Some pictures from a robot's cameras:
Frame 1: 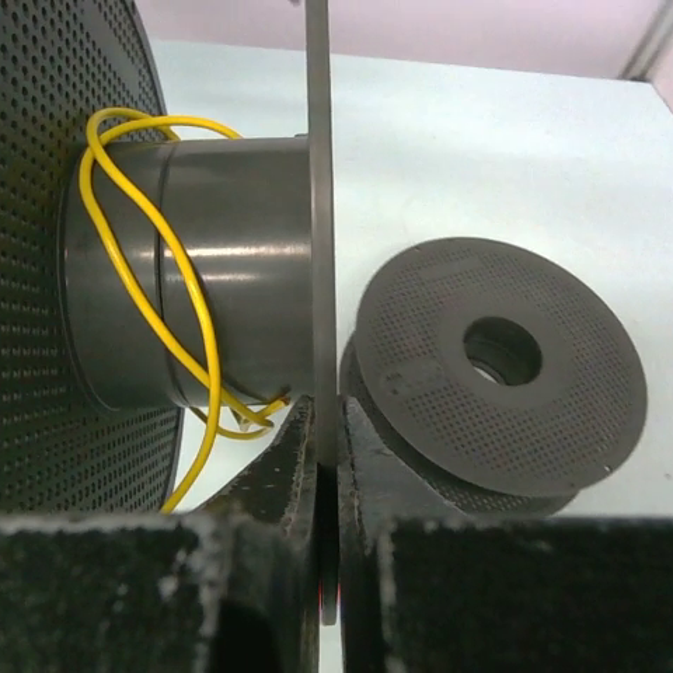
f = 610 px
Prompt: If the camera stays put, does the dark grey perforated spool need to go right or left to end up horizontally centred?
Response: left

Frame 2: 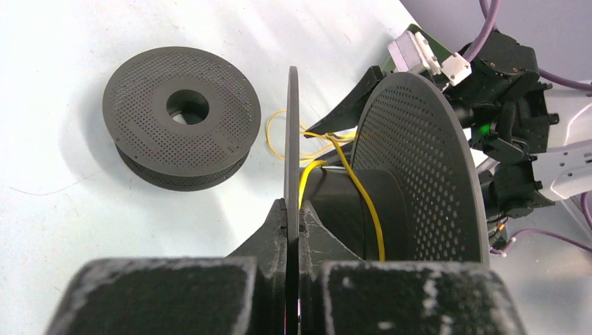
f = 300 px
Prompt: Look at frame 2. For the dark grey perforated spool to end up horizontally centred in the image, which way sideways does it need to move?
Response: right

